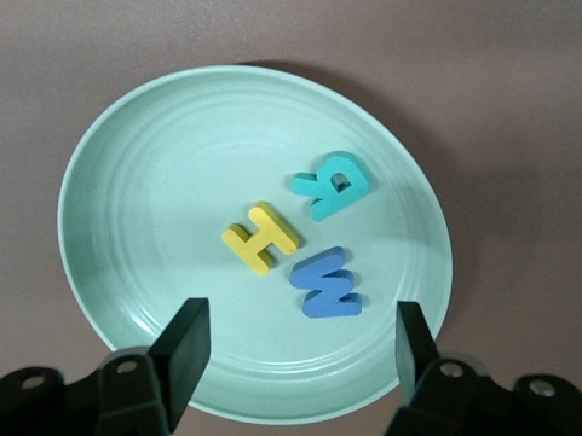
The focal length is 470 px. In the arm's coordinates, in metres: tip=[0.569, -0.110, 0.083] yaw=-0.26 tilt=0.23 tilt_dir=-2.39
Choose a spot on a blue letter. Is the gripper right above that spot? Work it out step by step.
Blue letter: pixel (330, 285)
Spot straight below the gripper: (331, 232)
Offset right in the image ≈ 0.000 m
Offset up in the image ≈ -0.027 m
Image right, in the arm's axes = (cos(yaw), sin(yaw)) = (cos(-0.26), sin(-0.26)) = (0.966, -0.257)
Image up, in the arm's axes = (-sin(yaw), cos(yaw)) = (0.257, 0.966)
Move = offset right · image right + offset up · image up = 0.000 · (0.966, -0.257) + (-0.027) · (0.257, 0.966) = (-0.007, -0.026) m
New position = tip + move = (0.569, -0.110) + (-0.007, -0.026) = (0.562, -0.136) m
Distance to move = √((-0.007)² + (-0.026)²) = 0.027 m
Lined up (within 0.02 m)? 0.027 ≥ 0.02, so no
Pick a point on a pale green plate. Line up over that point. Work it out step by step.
Pale green plate: pixel (134, 226)
Spot straight below the gripper: (331, 232)
Offset right in the image ≈ -0.109 m
Offset up in the image ≈ -0.001 m
Image right, in the arm's axes = (cos(yaw), sin(yaw)) = (cos(-0.26), sin(-0.26)) = (0.966, -0.257)
Image up, in the arm's axes = (-sin(yaw), cos(yaw)) = (0.257, 0.966)
Move = offset right · image right + offset up · image up = -0.109 · (0.966, -0.257) + (-0.001) · (0.257, 0.966) = (-0.106, 0.027) m
New position = tip + move = (0.569, -0.110) + (-0.106, 0.027) = (0.463, -0.083) m
Distance to move = √((-0.106)² + 0.027²) = 0.109 m
Lined up already (within 0.02 m)? 0.109 ≥ 0.02, so no
